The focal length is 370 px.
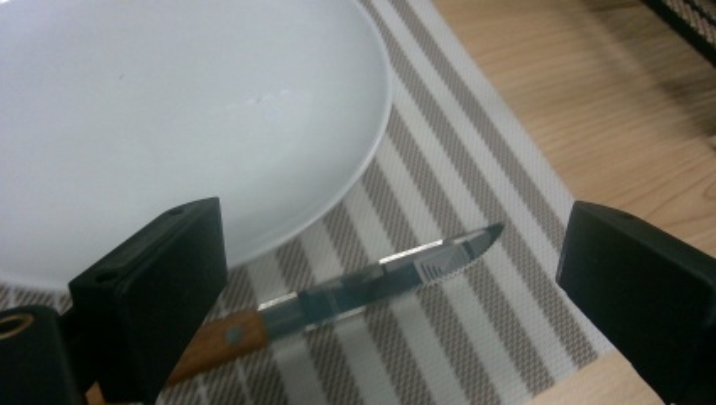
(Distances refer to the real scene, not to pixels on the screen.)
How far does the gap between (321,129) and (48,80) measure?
127 mm

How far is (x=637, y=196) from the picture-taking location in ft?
0.59

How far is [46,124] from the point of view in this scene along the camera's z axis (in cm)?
15.6

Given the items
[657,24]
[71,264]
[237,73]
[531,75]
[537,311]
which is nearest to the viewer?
[71,264]

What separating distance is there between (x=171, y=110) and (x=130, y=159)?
2.9cm

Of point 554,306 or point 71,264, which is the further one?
point 554,306

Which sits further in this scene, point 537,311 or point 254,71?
point 254,71

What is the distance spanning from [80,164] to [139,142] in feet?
0.08

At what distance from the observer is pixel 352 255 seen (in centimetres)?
14.7

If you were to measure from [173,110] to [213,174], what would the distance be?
4.1 cm

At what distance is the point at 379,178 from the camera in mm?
166

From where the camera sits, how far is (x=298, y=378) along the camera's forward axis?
0.12 metres

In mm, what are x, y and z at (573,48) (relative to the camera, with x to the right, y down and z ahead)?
(134, -97, 227)

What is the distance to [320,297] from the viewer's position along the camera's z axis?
0.13 m

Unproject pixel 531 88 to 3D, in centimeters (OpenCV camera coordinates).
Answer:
(9.7, -6.4, 20.5)

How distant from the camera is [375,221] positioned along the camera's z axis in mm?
155

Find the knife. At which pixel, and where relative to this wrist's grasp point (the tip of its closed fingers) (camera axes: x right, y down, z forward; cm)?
(372, 279), offset (-0.4, 2.2, 2.7)

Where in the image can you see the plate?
[168, 108]

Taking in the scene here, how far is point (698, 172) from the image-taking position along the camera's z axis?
19.1cm
